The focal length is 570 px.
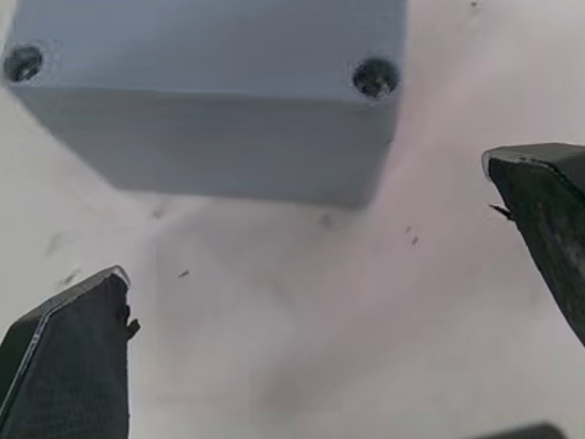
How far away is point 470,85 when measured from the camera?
141mm

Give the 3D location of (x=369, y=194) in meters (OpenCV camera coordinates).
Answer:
(0.017, -0.005, 0.127)

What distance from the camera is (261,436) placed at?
0.118 m

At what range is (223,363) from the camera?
12.2 cm

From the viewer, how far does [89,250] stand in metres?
0.136

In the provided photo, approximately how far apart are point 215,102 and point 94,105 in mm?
22

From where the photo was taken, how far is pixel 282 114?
0.092 metres

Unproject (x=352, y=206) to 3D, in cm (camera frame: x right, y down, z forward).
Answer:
(1.4, -0.3, 13.3)

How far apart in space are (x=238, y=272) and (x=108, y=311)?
38 mm

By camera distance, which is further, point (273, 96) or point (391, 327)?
point (391, 327)

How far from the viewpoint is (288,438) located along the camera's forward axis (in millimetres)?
119

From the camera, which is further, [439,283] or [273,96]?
[439,283]

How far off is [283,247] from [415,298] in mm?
31

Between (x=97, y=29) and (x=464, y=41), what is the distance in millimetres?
94

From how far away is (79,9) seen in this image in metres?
0.090

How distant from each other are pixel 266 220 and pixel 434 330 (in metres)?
0.044

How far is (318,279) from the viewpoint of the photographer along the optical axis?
0.130 m

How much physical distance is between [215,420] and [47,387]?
0.051 meters

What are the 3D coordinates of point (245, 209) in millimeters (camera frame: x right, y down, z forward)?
(-11, -2, 134)

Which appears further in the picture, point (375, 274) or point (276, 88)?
point (375, 274)

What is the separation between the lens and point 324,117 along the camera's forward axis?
0.092 meters
